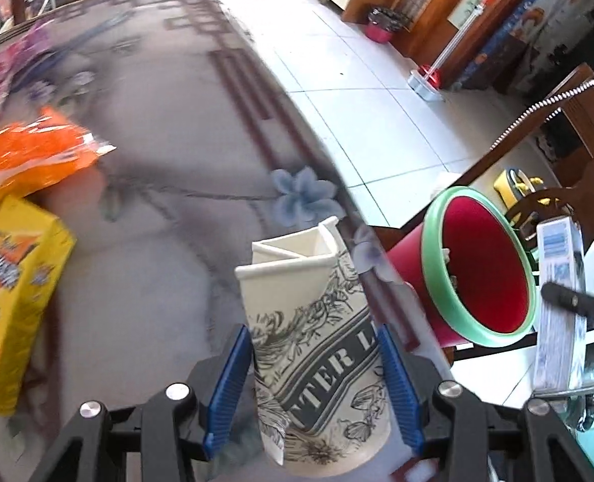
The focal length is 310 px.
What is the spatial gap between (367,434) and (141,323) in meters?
0.147

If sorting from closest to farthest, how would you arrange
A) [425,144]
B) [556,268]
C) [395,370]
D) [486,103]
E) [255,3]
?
[395,370], [556,268], [425,144], [255,3], [486,103]

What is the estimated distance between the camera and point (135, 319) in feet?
0.559

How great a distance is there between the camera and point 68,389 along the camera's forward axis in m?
0.138

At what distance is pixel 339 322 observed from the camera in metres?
0.099

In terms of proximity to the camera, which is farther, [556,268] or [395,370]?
[556,268]

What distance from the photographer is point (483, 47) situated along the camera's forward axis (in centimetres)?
156.3

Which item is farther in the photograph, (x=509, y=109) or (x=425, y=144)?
(x=509, y=109)

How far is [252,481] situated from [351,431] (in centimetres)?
11.4

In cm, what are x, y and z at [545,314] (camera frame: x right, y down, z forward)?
(20.4, 6.0, 19.0)

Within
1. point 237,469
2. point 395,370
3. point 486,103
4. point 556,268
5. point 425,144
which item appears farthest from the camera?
point 486,103

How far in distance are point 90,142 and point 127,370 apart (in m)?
0.153

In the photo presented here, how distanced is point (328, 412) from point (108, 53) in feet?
1.269

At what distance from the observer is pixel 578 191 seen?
0.355m

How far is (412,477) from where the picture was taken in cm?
16.8

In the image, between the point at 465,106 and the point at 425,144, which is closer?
the point at 425,144

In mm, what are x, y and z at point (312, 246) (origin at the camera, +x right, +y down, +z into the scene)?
(6, 2, 120)

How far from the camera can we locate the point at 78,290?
0.165 meters

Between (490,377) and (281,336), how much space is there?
56.30 inches

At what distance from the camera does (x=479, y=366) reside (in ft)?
3.574

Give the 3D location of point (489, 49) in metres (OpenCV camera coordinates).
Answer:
(1.354, -1.408, 1.599)

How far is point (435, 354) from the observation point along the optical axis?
0.216 metres
